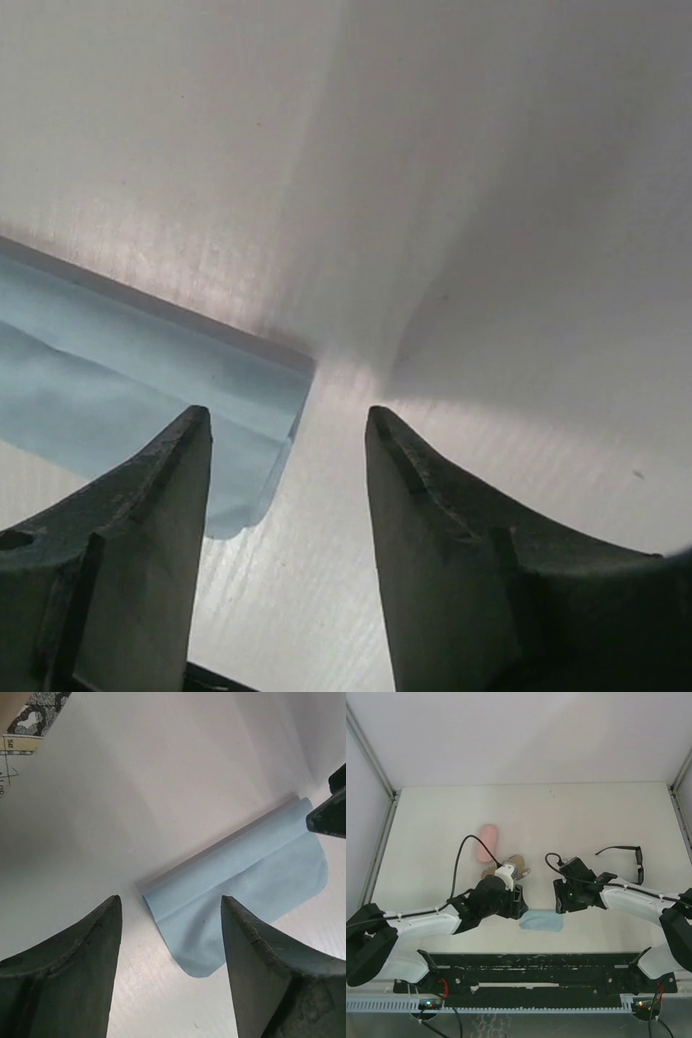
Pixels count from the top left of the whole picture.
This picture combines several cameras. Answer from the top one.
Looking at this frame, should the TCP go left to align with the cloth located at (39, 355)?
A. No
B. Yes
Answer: B
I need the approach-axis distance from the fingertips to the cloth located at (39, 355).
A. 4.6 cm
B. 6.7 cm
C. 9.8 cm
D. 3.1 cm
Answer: D
